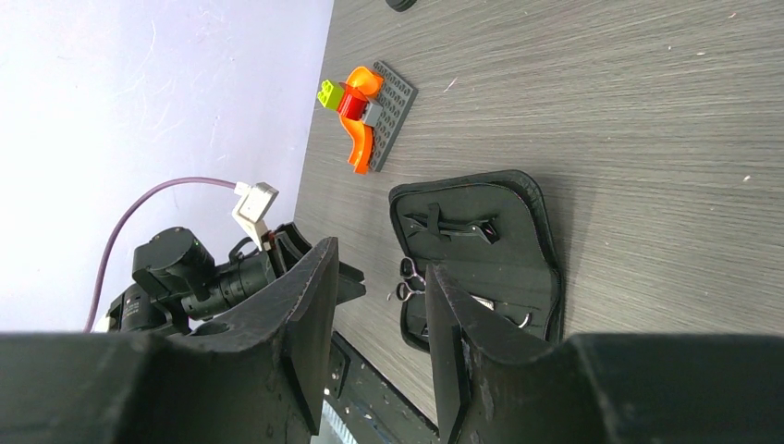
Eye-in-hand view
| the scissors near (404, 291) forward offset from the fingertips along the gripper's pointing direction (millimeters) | 163 |
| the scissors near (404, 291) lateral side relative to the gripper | right |
